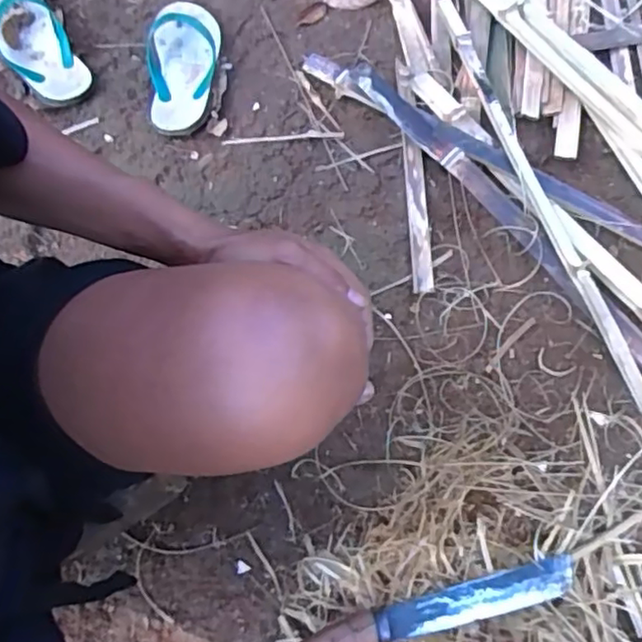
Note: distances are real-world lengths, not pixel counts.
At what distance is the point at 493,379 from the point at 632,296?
211mm

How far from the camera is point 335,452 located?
72.7 centimetres

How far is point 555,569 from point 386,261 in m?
0.41

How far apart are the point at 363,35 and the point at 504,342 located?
20.77 inches

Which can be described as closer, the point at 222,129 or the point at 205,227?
the point at 205,227

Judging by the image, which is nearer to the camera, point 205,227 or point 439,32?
point 205,227

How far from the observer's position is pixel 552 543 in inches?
27.74

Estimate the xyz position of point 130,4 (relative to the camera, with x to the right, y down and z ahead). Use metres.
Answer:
(-0.304, -0.506, 0.996)

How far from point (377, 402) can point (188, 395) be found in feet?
1.45

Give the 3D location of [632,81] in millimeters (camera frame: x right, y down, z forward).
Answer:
(460, -354, 888)

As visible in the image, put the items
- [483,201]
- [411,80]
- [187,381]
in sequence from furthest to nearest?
[411,80]
[483,201]
[187,381]

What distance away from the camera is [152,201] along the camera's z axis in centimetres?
42.5

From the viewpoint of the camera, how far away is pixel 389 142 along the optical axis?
2.853 feet

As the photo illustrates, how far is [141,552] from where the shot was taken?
71.5cm

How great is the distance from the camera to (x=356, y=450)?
2.387ft

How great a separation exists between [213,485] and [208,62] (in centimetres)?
60.4

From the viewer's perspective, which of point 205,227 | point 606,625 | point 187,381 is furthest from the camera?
point 606,625

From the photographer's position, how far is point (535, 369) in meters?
0.78

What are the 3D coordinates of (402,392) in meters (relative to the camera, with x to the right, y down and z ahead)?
(0.097, 0.085, 0.744)

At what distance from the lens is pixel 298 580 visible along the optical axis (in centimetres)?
69.7

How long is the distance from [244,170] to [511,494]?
541 mm

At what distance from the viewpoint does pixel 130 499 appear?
631 mm

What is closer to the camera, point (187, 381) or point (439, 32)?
point (187, 381)
